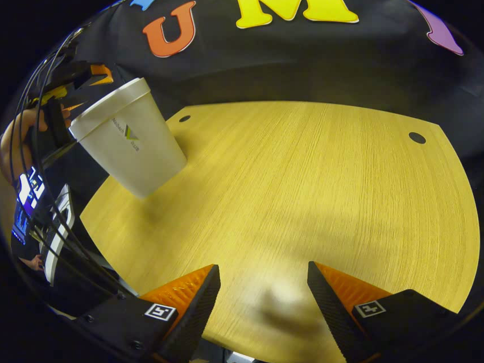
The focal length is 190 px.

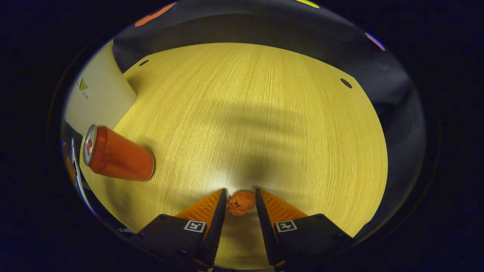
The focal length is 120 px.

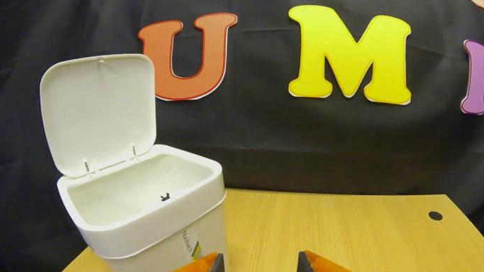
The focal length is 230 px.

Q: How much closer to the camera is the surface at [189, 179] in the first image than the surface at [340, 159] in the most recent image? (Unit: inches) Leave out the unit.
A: 6.0
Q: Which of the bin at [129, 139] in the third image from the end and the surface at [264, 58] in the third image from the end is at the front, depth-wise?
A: bin at [129, 139] in the third image from the end
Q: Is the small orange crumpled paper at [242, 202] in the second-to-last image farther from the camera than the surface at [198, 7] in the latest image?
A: Nope
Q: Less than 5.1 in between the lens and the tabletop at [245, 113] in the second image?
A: Nope
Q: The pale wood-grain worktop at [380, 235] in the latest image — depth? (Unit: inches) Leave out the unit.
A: 16.5
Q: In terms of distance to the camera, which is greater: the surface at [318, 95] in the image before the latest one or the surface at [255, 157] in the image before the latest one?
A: surface at [318, 95] in the image before the latest one
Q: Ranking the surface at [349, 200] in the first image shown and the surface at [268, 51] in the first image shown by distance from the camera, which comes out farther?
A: surface at [268, 51] in the first image shown
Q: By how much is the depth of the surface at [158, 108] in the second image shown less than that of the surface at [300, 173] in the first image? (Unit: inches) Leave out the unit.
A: 6.2
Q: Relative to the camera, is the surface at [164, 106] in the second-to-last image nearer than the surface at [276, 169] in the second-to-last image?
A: Nope
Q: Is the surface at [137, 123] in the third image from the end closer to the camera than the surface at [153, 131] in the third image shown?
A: Yep
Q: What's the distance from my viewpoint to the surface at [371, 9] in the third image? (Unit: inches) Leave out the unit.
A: 18.4
